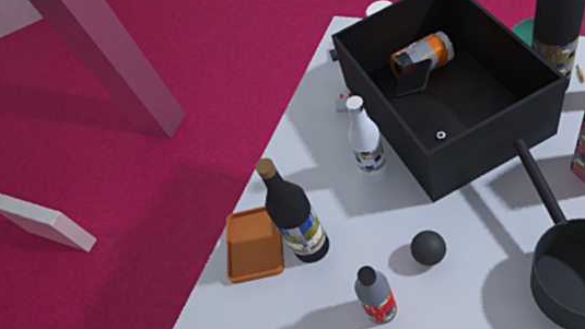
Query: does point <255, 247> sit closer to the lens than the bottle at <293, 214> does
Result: no
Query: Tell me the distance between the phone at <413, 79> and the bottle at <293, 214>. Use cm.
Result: Roughly 41.7 centimeters in a straight line.
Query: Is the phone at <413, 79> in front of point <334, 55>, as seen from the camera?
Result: yes
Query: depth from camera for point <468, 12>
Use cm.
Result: Around 114.4 centimeters.
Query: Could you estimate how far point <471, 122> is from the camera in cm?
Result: Estimated at 113.3 centimeters.
